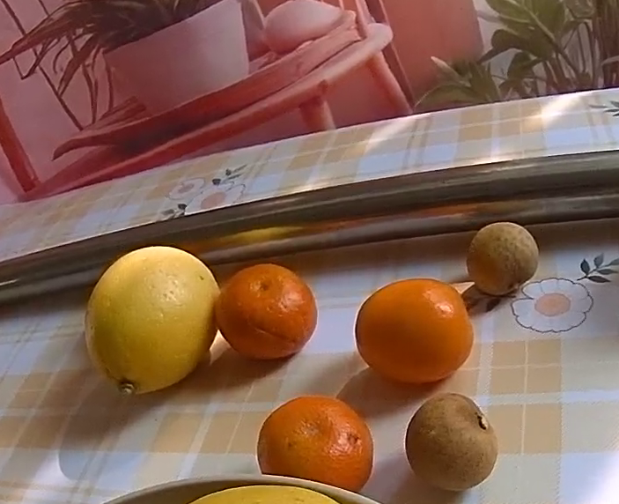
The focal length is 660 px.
Guess how far the spot at pixel [3, 382] is from the lens.
=> The spot at pixel [3, 382] sits about 32.1 centimeters away.
Estimate the true distance between the large lemon at [153, 317] and the long steel tube at [369, 207].
=> I'd say 10.4 centimeters.
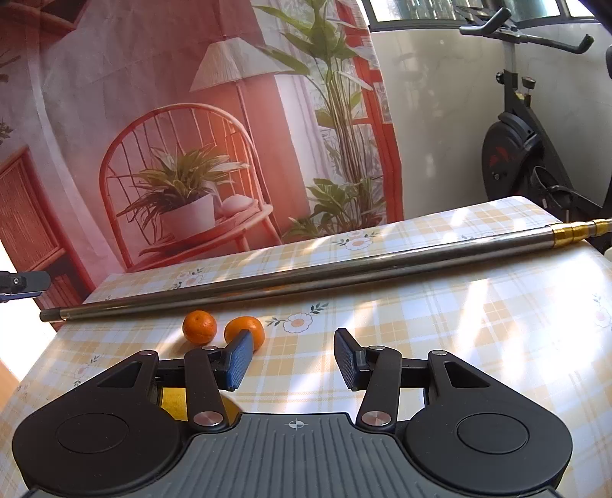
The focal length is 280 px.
Guess how far the counter at [439, 329] is from the lens.
=> The counter at [439, 329] sits about 22.7 centimeters away.
Estimate the true distance between the counter at [439, 329] and the spot at pixel [458, 121].
=> I'd say 128.7 centimeters.
